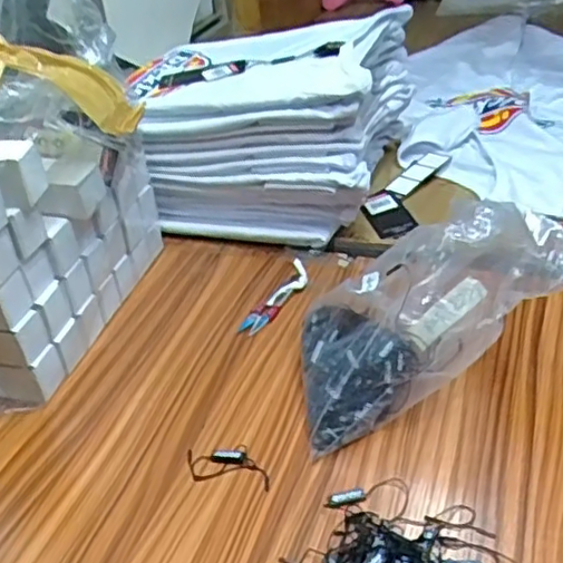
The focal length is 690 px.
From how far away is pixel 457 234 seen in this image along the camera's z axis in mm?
529

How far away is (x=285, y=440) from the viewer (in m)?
0.573

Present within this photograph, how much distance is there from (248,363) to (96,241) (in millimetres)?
199

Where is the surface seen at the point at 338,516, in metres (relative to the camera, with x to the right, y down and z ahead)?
(0.042, 0.174, 0.504)

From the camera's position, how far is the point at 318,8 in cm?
171.7

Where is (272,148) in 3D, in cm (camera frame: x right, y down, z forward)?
(-1.0, -14.5, 75.9)

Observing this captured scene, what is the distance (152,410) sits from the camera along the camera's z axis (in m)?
0.623

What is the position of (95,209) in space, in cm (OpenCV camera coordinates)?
(-18.4, -7.1, 68.1)

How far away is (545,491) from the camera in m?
0.514

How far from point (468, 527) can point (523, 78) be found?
2.837 feet

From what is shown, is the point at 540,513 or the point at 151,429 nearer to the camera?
the point at 540,513

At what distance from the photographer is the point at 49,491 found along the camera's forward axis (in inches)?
22.05

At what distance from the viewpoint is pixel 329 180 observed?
0.746m

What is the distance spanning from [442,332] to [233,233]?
33.0 cm

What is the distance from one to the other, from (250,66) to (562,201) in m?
0.405

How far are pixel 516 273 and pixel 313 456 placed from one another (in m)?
0.222

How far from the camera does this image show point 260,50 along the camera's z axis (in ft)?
2.959

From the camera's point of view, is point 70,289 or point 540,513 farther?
point 70,289

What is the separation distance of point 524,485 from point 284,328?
0.272m

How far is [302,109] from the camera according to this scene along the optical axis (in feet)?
2.350

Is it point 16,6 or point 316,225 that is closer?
point 16,6

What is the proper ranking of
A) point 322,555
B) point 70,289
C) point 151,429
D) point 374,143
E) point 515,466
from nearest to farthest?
point 322,555, point 515,466, point 151,429, point 70,289, point 374,143

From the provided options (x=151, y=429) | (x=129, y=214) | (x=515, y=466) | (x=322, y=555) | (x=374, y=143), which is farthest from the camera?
(x=374, y=143)
